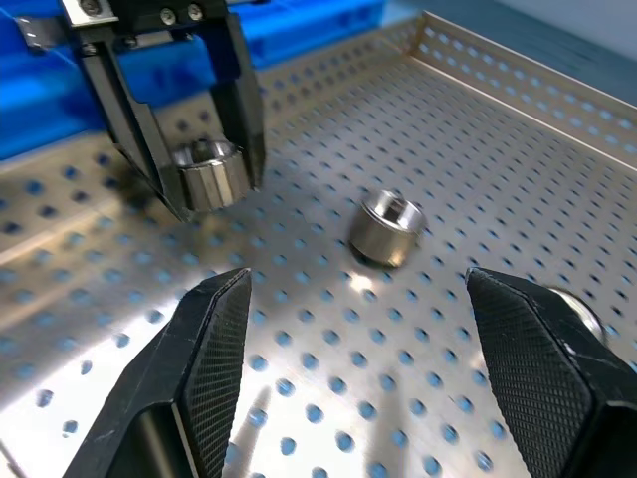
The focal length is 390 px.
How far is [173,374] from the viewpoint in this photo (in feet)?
0.199

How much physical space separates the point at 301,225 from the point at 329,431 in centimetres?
10.4

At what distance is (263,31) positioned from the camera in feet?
0.758

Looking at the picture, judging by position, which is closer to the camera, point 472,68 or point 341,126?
point 341,126

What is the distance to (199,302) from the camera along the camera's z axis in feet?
0.254

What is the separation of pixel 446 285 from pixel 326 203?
80 millimetres

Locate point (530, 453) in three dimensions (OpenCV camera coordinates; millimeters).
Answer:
(41, 40, 72)

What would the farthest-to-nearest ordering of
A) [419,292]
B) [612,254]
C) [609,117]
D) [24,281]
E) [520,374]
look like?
[609,117] > [612,254] > [419,292] > [24,281] > [520,374]

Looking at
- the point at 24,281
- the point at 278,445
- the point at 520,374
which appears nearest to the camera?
the point at 520,374

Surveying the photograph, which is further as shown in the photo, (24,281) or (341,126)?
(341,126)

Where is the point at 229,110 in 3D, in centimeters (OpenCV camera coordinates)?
(-3.9, -6.0, 18.5)

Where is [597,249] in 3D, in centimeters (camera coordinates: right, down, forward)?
(18.1, 0.8, 24.3)

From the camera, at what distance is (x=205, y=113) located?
0.711 feet

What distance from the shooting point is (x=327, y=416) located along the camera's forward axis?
0.498 feet

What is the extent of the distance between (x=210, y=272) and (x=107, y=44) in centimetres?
10.0

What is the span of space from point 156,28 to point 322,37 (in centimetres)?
16.2

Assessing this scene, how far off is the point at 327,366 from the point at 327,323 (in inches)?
0.81

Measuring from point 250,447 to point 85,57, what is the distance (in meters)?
0.150

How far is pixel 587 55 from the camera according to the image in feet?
1.499

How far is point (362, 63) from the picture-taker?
325mm

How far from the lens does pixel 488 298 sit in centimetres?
9.2

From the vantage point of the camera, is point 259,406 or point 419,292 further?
point 419,292

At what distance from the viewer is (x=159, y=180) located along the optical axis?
0.160m
